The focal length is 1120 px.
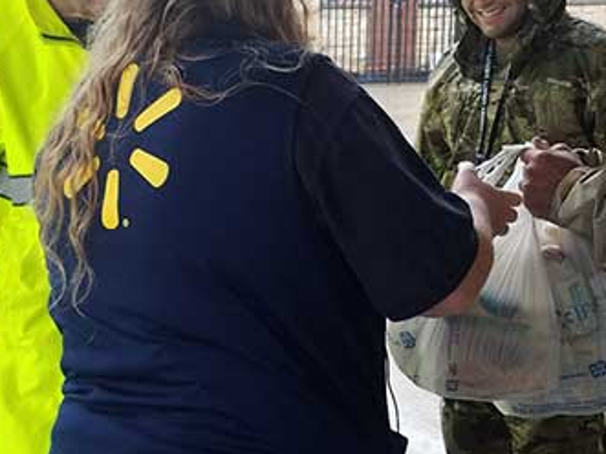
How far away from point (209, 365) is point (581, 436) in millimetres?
1576

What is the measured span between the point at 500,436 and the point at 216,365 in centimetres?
172

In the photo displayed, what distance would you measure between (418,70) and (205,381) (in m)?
16.1

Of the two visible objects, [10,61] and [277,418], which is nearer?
[277,418]

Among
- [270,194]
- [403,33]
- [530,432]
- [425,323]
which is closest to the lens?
[270,194]

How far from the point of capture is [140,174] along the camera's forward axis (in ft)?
4.30

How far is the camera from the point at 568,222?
1.80m

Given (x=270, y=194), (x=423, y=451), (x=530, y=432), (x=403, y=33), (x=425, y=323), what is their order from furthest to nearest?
(x=403, y=33) > (x=423, y=451) > (x=530, y=432) > (x=425, y=323) > (x=270, y=194)

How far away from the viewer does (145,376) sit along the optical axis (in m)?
1.33

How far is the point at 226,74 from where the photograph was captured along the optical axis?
130 cm

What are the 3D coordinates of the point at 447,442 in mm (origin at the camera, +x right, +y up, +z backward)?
(368, -549, -2907)

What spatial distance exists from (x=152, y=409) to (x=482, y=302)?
76 cm

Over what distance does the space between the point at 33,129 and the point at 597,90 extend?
128 centimetres

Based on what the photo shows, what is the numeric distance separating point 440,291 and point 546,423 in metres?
1.43

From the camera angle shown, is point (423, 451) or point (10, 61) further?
point (423, 451)

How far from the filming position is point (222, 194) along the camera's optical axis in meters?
1.26

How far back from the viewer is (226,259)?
4.16 ft

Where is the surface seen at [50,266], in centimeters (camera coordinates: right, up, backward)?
(-34, -5, -148)

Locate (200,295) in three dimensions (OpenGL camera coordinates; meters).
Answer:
(-0.12, -0.08, -1.28)

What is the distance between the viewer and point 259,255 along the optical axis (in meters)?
1.27

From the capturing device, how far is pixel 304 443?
1.33m

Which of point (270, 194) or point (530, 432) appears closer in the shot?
point (270, 194)

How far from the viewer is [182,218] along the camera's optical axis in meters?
1.27
